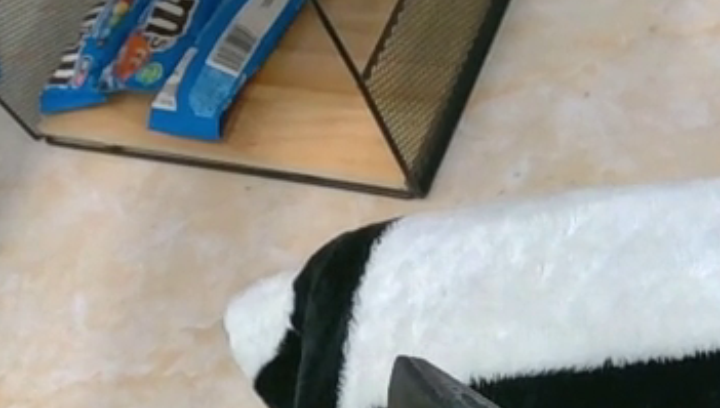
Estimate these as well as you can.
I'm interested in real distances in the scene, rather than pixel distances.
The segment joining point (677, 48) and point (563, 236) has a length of two hundred fifty millimetres.
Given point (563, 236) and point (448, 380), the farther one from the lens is point (563, 236).
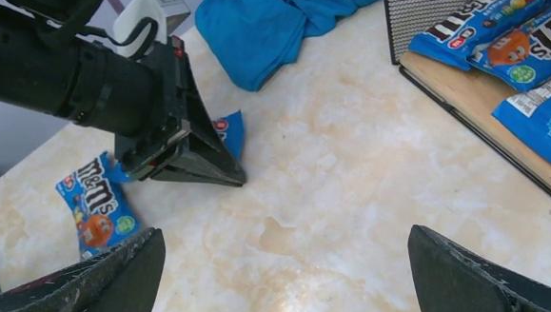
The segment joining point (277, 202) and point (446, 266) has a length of two hundred forty-seven millimetres.
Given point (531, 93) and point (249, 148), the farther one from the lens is point (249, 148).
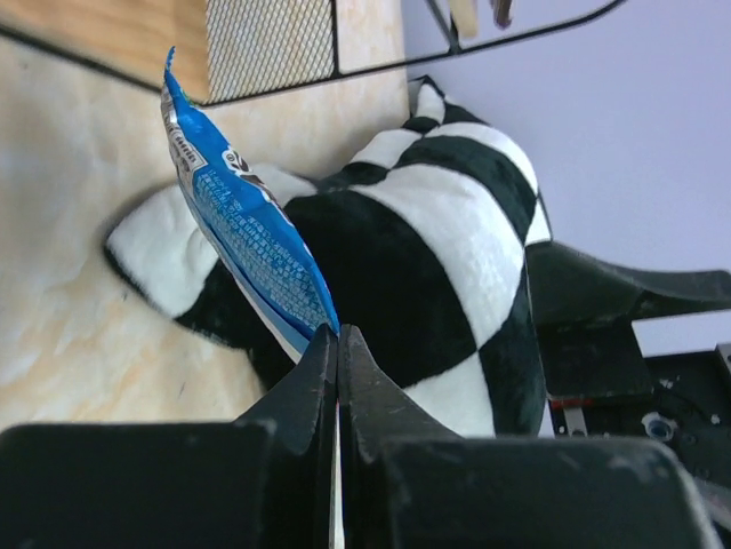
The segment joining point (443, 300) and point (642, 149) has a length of six hundred eight millimetres.
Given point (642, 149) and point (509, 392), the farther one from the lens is point (642, 149).
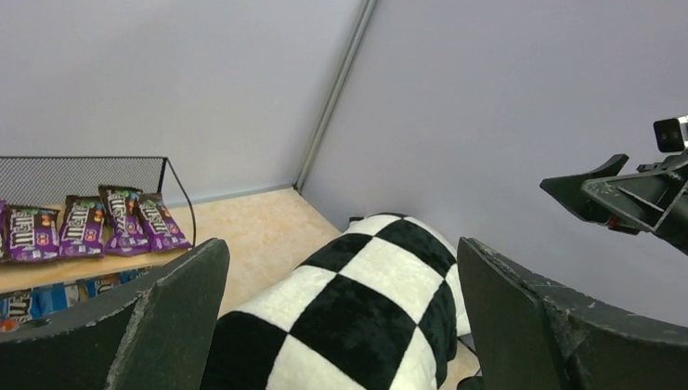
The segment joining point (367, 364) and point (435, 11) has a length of seven hundred eighty-eight millimetres.
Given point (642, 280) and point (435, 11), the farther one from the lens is point (435, 11).
